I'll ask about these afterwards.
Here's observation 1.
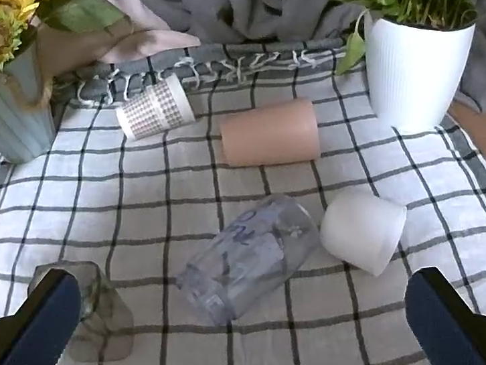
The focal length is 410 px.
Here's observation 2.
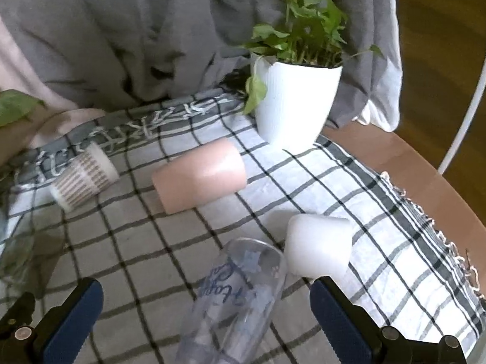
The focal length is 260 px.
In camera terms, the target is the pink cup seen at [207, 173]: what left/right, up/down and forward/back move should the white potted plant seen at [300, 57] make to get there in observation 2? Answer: 14 cm to the left, 18 cm down, 2 cm back
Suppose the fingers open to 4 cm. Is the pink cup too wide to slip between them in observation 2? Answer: yes
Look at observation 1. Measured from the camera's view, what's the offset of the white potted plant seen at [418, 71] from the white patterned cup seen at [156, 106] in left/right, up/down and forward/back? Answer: 31 cm to the right, 3 cm up, 8 cm back
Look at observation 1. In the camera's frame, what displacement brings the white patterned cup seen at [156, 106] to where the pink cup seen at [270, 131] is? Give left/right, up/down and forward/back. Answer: 14 cm to the right, 4 cm down, 7 cm back
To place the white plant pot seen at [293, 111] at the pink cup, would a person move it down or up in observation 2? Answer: down
